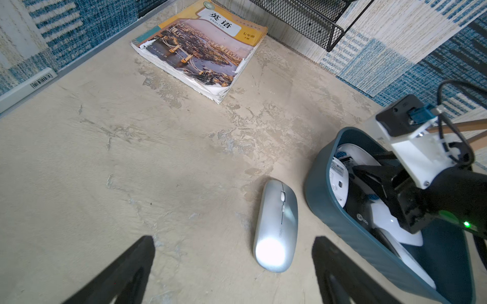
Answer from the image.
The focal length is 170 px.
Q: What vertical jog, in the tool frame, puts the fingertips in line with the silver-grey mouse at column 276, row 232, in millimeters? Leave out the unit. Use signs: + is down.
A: 96
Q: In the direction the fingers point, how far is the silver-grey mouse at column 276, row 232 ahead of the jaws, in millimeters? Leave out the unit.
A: 82
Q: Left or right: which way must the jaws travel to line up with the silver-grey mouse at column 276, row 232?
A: right
